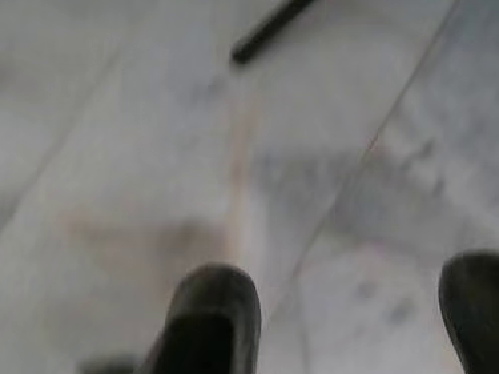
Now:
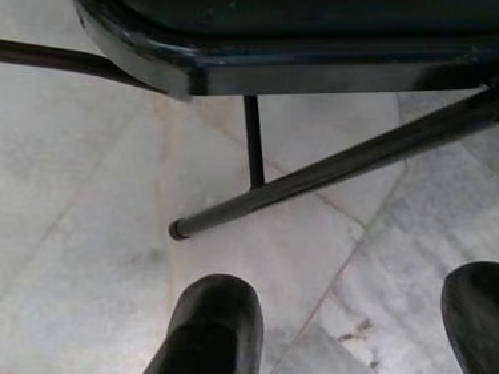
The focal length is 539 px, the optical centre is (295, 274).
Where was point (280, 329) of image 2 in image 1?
[342, 154]
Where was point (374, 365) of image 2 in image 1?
[440, 185]
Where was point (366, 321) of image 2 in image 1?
[430, 142]
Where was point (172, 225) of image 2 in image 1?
[232, 48]
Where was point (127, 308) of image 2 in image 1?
[190, 137]
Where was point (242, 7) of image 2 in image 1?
out of view
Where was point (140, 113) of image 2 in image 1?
out of view
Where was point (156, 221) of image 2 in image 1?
[214, 50]
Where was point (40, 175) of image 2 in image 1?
[96, 9]
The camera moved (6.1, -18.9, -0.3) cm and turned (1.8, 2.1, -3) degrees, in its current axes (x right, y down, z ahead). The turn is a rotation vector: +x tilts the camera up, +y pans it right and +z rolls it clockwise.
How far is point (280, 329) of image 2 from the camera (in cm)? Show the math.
Match in image 1: (342, 154)
Lens distortion: small
Corrected for the turn = (342, 154) rotated by (-1.8, -2.1, 3) degrees = (328, 174)
Parallax in y = 174 - 329 = -155 px
Pixels from centre = 174 - 274 = -100 px
Depth = (focal length * move down - pixels from centre * move ahead) / parallax = (539 * (-18.9) - (-100) * (-0.3)) / (-155) = (-10187.1 - 30) / (-155) = -10217.1 / (-155) = 65.9 cm
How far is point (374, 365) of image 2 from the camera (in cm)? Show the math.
Match in image 1: (440, 185)
Lens distortion: small
Corrected for the turn = (440, 185) rotated by (-1.8, -2.1, 3) degrees = (422, 210)
Parallax in y = 210 - 365 = -155 px
Pixels from centre = 210 - 274 = -64 px
Depth = (focal length * move down - pixels from centre * move ahead) / parallax = (539 * (-18.9) - (-64) * (-0.3)) / (-155) = (-10187.1 - 19.2) / (-155) = -10206.3 / (-155) = 65.8 cm
